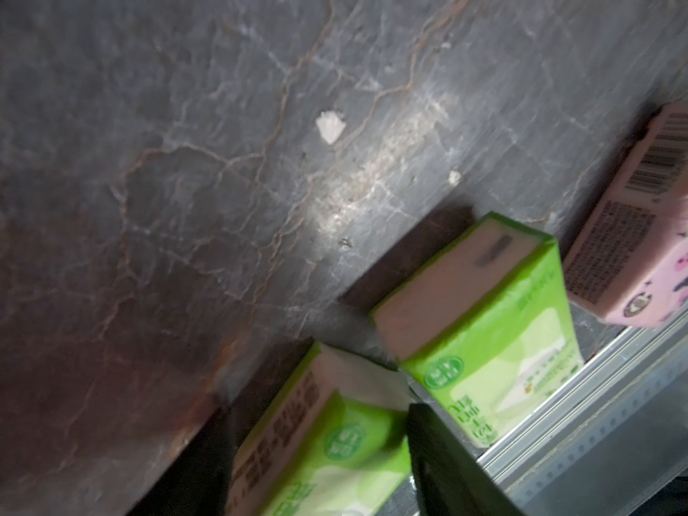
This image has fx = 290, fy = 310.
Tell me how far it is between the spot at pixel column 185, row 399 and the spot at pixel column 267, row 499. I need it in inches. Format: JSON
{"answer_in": 1.5}
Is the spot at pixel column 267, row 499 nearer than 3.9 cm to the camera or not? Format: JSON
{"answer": false}
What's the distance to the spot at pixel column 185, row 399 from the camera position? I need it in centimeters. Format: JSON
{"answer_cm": 9.0}
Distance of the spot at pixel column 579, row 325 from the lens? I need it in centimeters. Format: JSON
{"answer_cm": 17.0}
